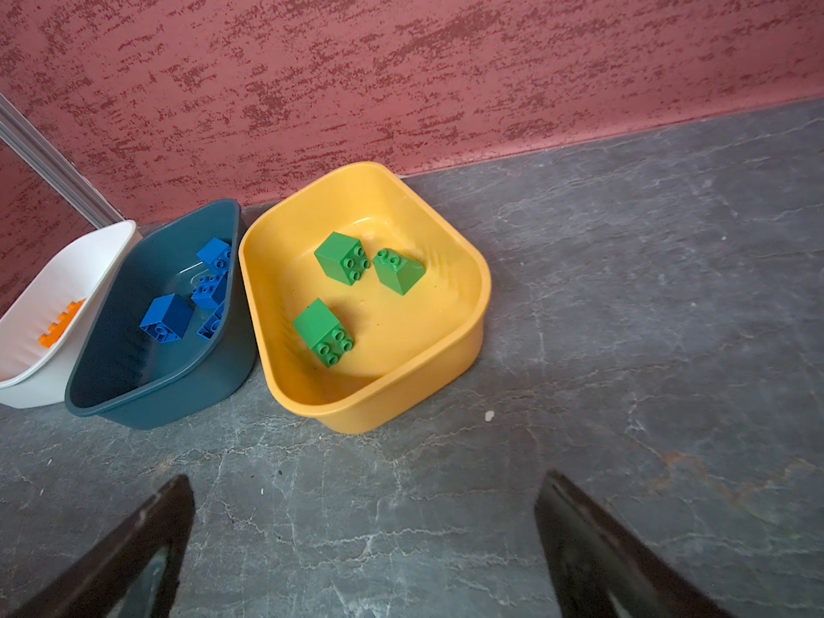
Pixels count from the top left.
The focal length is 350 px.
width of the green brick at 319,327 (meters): 0.031
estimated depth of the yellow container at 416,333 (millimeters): 290
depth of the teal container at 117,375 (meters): 0.355
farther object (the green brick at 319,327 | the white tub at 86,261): white tub
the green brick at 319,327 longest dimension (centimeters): 4.7
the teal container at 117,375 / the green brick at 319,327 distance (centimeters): 22.6
